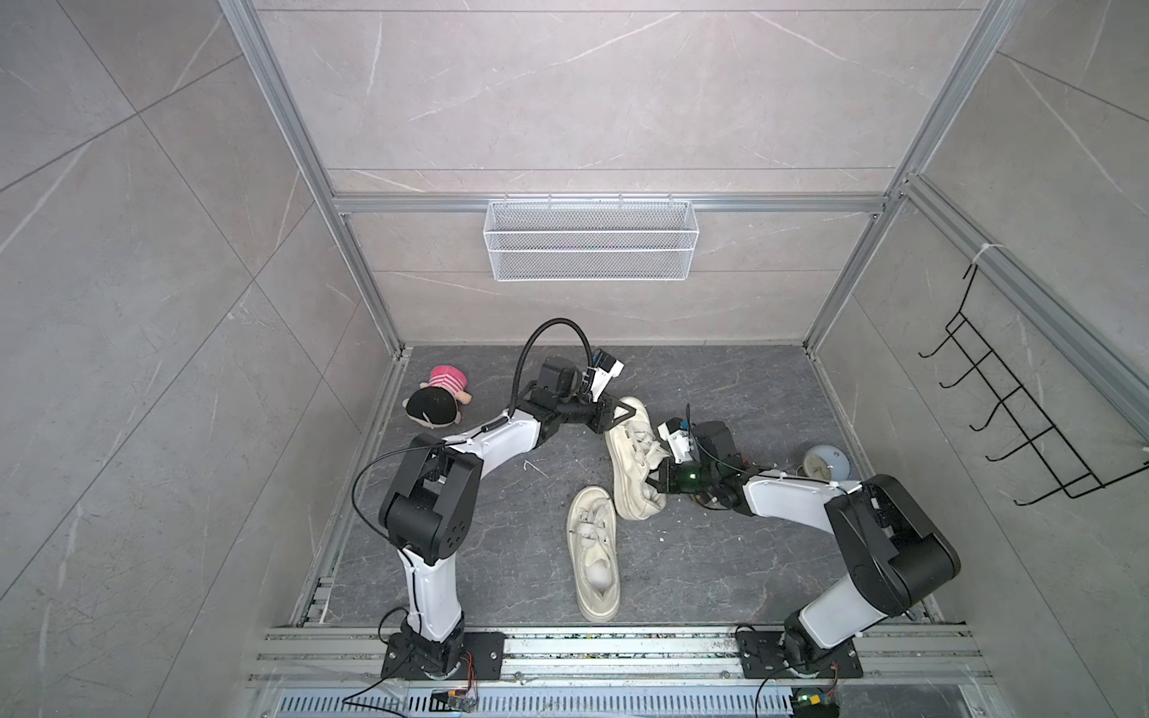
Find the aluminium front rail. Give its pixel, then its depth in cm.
(303, 671), 74.4 cm
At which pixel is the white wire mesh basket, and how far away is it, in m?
(517, 248), 0.956 m
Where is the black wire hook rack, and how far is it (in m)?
(1075, 478), 0.594 m
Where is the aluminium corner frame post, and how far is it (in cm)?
(991, 22), 69.9 cm
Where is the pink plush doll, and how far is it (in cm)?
(438, 399), 100.1 cm
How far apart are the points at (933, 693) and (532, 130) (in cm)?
121.2
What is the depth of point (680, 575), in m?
0.841
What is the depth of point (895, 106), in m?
0.810
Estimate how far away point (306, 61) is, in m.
0.753
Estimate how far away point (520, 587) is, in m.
0.828
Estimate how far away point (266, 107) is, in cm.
77.0
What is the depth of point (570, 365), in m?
0.756
